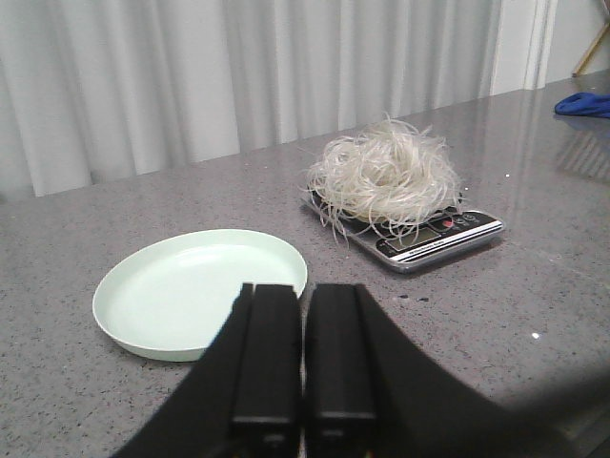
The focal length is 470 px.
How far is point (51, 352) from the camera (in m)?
0.374
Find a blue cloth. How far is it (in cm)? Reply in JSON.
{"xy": [583, 104], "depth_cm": 92.1}
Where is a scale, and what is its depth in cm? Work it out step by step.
Location: (452, 233)
Opposite edges: (361, 247), (503, 231)
Size in the image = sqrt((503 - 361)^2 + (247 - 231)^2) = 143 px
Physical size ≈ 14.5 cm
Distance from the camera = focal length * physical size / size in the image = 470 * 14.5 / 143 = 47.7 cm
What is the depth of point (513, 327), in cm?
37.3
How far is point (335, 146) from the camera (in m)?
0.524
